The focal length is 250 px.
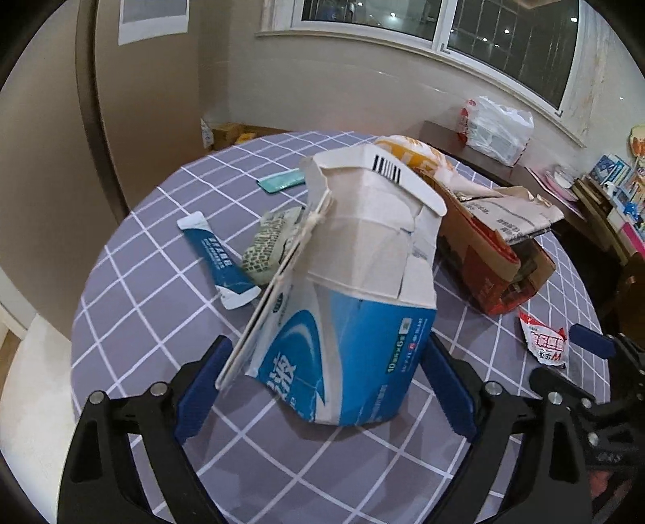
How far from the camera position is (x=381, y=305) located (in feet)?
0.280

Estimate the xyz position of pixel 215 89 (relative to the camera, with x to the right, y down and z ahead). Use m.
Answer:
(-0.604, -0.993, 0.998)

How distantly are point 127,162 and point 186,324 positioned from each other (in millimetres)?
756

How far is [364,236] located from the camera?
8.4 cm

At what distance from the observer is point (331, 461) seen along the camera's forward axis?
3.48 inches

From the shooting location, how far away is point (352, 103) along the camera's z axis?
91.4 cm

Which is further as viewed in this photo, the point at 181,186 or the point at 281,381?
the point at 181,186

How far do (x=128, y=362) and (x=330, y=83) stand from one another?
1.172 metres

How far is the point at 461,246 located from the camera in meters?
0.128

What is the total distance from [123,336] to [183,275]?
0.058m

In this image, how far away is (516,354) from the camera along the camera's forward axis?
13.3 cm

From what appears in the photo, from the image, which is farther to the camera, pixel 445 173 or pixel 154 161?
pixel 154 161

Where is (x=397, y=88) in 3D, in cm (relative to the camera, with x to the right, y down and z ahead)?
(30.4, -75.8, 79.7)

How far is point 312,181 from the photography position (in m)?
0.095

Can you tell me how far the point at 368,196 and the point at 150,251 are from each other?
159mm

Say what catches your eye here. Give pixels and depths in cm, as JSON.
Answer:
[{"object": "flat blue sachet", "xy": [220, 258], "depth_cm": 14.0}, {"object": "scrunched printed wrapper", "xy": [270, 246], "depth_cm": 14.1}, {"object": "blue-and-white carton", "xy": [347, 290], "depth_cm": 8.3}, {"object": "teal strip", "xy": [282, 181], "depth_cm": 22.0}]

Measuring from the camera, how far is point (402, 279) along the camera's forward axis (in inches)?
3.56

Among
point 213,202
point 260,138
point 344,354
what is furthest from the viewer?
point 260,138
